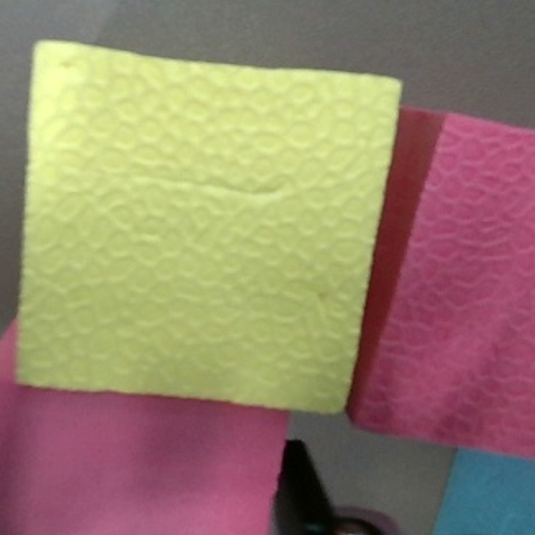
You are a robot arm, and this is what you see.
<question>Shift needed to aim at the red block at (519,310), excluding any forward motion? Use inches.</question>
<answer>right by 2.8 / up by 2.0</answer>
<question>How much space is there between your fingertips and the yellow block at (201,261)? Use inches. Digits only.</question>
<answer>3.2</answer>
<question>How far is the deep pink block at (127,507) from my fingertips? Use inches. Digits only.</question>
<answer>1.6</answer>
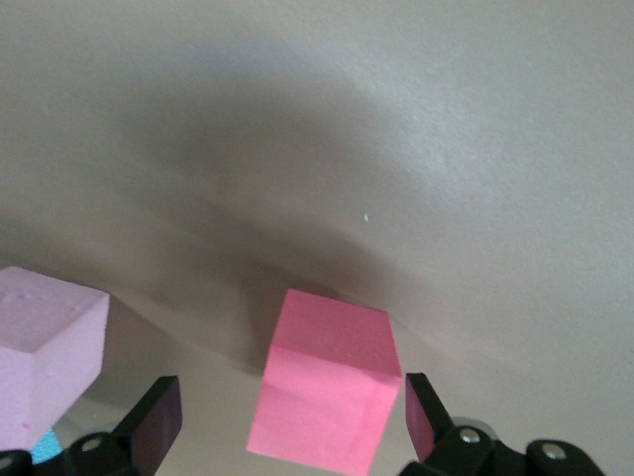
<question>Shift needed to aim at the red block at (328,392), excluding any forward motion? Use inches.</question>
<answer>right by 0.6 / down by 0.3</answer>
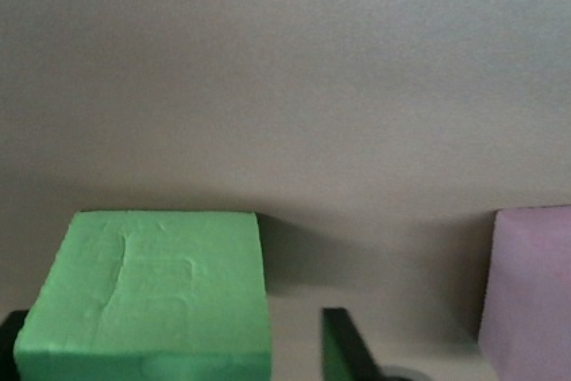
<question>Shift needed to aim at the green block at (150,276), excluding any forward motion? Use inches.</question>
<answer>left by 0.2 / up by 1.0</answer>
